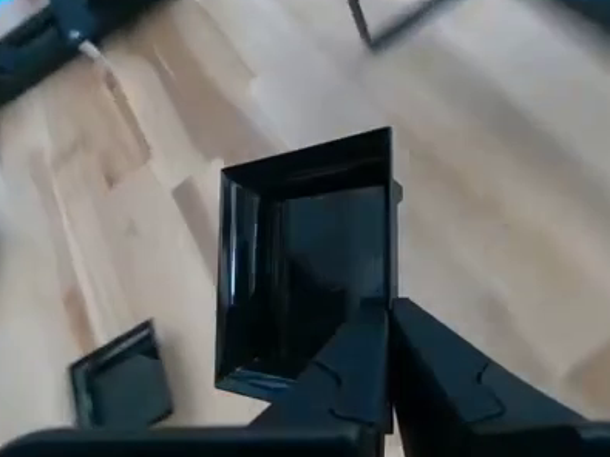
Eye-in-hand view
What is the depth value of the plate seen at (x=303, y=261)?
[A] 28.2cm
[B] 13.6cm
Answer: [B] 13.6cm
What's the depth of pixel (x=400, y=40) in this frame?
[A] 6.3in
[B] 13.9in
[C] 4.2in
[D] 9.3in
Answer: [B] 13.9in
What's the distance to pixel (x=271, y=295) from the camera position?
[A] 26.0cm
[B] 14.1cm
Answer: [B] 14.1cm
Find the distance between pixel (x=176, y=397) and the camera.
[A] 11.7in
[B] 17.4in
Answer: [A] 11.7in
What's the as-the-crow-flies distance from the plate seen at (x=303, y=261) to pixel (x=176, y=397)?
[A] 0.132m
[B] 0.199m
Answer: [B] 0.199m
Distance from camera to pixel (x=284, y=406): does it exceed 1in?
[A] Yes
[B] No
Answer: [A] Yes
